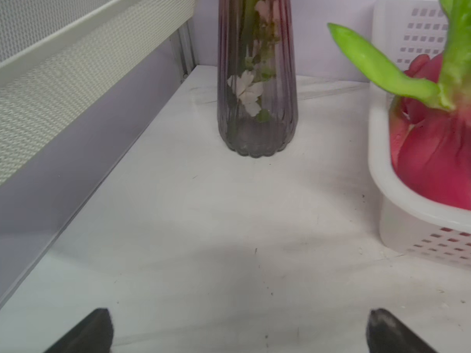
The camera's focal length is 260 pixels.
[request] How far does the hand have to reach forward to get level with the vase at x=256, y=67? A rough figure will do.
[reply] 0.21 m
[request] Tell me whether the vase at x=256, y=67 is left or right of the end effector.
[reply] right
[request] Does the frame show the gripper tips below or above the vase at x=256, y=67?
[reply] below
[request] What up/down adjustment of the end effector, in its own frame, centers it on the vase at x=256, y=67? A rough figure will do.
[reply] 0.06 m up
